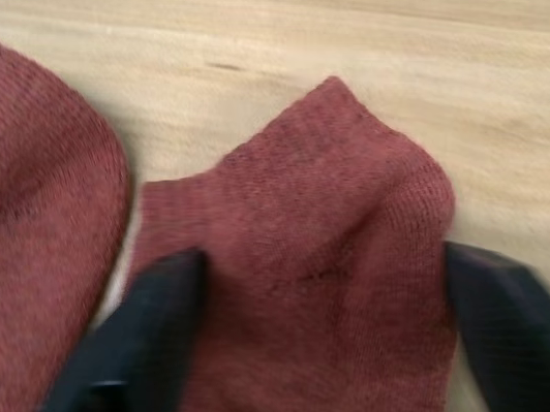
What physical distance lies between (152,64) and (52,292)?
0.073 meters

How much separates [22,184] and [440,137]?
115mm

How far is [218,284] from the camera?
0.321 feet

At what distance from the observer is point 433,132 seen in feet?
0.378

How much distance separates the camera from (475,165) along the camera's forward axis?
11.2 cm

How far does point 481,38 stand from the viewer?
0.128 metres

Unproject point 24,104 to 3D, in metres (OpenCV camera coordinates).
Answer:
(-0.064, -0.026, 0.103)

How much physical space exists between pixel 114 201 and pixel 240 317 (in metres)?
0.047

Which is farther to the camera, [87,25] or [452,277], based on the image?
[87,25]

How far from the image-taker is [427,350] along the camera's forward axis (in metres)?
0.091

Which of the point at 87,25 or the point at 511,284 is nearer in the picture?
the point at 511,284

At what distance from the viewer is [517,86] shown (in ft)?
0.400

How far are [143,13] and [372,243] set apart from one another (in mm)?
106

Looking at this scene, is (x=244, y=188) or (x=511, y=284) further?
(x=244, y=188)

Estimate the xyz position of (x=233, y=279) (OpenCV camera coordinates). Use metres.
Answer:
(-0.010, 0.018, 0.097)

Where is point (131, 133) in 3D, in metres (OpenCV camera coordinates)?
(-0.041, -0.021, 0.118)

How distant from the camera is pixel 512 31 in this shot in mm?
129

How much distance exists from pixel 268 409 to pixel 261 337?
1.6cm

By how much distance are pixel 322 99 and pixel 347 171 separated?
0.026 m

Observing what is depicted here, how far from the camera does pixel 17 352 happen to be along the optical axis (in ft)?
0.307

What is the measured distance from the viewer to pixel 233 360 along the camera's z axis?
0.307 feet
